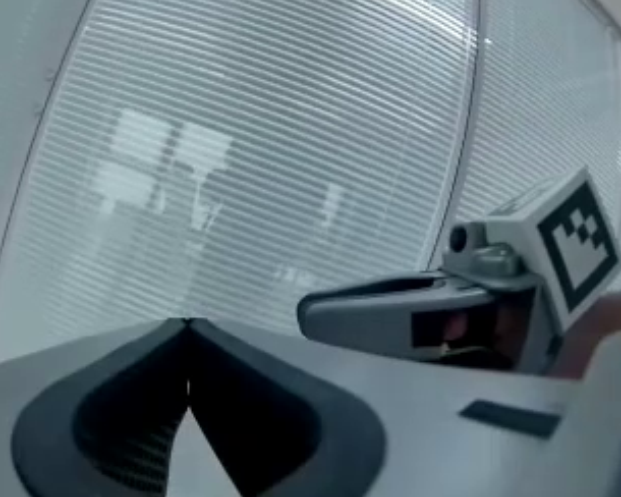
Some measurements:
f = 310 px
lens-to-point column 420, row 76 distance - 822mm.
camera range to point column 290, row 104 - 718mm.
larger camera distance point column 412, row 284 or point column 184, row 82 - Point column 184, row 82.
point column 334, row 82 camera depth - 745mm.
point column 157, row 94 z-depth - 606mm.
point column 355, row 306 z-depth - 201mm.
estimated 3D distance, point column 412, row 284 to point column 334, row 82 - 663mm.
